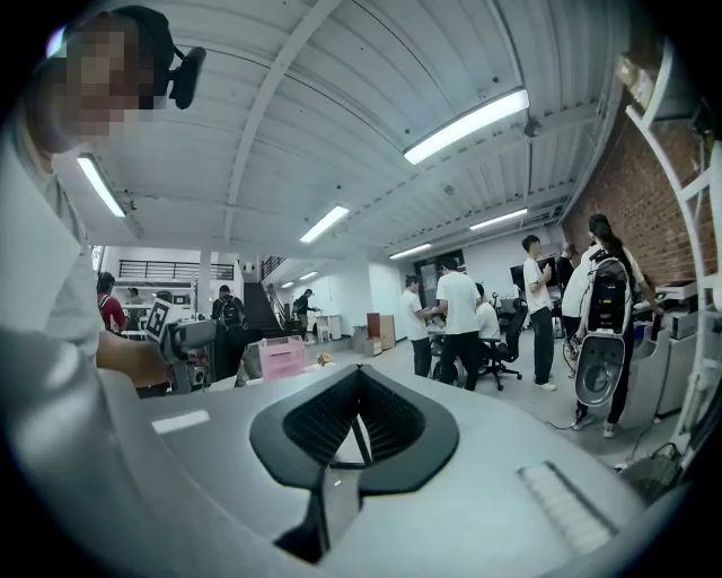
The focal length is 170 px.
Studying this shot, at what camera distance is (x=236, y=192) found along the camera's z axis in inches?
66.35

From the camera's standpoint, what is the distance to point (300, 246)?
4260 mm

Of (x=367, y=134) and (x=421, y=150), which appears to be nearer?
(x=421, y=150)

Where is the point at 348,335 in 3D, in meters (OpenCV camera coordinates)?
(-0.423, 1.653, 5.095)

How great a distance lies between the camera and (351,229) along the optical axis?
317.4cm

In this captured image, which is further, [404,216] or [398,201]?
[404,216]

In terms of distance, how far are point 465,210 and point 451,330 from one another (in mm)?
2793

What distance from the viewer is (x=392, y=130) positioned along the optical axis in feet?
4.58

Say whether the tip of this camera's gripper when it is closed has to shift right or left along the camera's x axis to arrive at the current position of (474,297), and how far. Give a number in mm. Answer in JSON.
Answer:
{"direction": "right", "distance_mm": 1203}

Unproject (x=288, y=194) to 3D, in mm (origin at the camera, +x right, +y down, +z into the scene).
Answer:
(-1073, -1270, 2235)

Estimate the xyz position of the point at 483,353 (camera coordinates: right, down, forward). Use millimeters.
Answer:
(1465, 870, 1726)

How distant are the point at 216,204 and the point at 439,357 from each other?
15.280 ft

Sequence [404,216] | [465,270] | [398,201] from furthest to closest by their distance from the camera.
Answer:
1. [465,270]
2. [404,216]
3. [398,201]

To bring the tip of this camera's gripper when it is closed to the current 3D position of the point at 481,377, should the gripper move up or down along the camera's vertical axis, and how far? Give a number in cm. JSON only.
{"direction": "down", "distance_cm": 124.1}

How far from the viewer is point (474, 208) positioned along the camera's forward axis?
303.1 cm

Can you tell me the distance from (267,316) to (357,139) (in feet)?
22.77

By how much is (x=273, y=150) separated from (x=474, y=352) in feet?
10.04

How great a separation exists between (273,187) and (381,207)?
1.64m

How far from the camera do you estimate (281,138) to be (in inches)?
52.25

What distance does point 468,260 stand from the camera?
4.71m

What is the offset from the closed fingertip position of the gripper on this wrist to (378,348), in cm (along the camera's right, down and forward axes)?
(40.1, 152.3, 379.2)

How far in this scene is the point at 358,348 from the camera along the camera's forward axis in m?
4.23

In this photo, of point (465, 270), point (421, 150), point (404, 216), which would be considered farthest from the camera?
point (465, 270)

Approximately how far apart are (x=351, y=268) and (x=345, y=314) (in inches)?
55.49

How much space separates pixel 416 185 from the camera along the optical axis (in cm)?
214.0

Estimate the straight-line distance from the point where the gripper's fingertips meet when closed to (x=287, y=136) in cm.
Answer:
205.9

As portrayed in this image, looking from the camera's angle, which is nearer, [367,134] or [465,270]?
[367,134]
